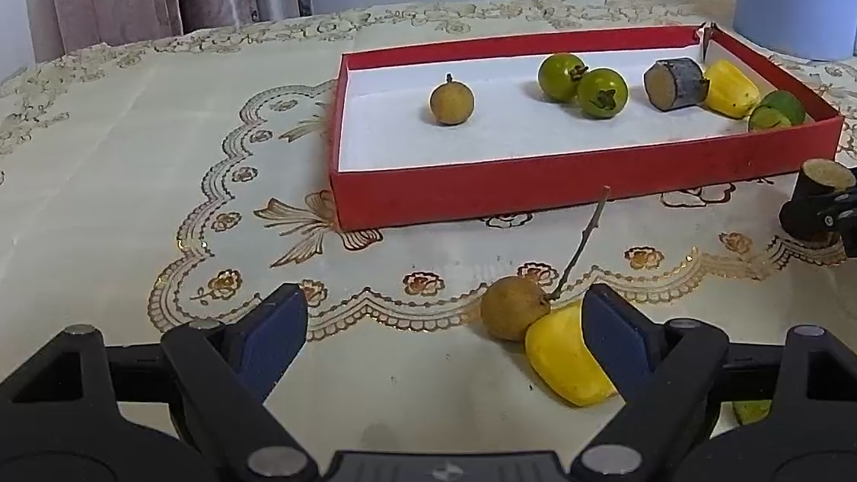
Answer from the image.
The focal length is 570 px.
Treating the picture as a map oriented with north at the top, which is further south: the thin twig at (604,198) or the small brown stemmed fruit at (516,301)?
The small brown stemmed fruit
To look directly at the thin twig, should a person sharing the camera's viewpoint turn right or left?
Right
After a pan to centre the thin twig that goes twice as far as needed, on which side of centre does the thin twig end up, left or right?
Left
